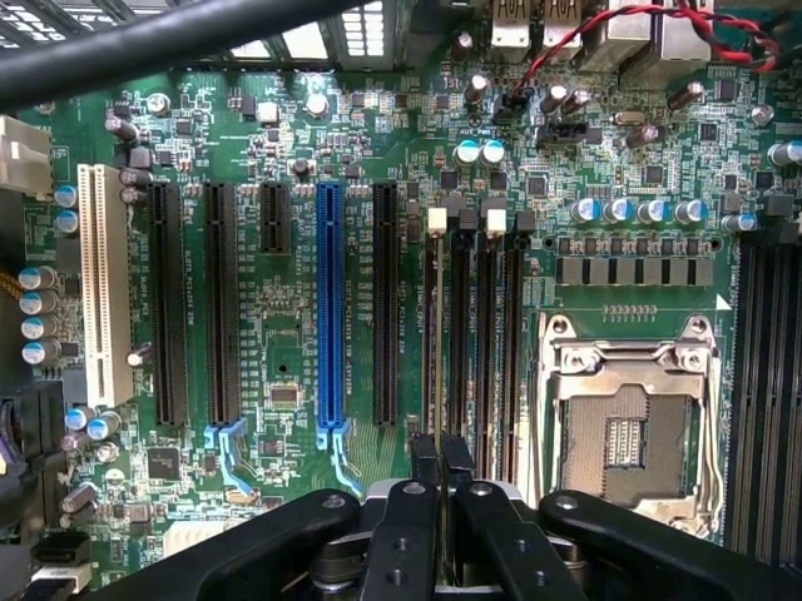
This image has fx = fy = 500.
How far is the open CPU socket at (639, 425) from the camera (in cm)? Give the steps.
Real size ≈ 7.4 cm
Edges: (537, 424), (720, 426)
Apparent size = √((720 − 537)² + (426 − 424)²) = 183 px
Distance from the camera = focal length × real size ÷ apparent size = 500 × 7.4 ÷ 183 = 20.2 cm
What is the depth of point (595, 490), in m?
0.196
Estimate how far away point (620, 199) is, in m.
0.183
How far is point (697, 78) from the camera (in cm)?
18.7
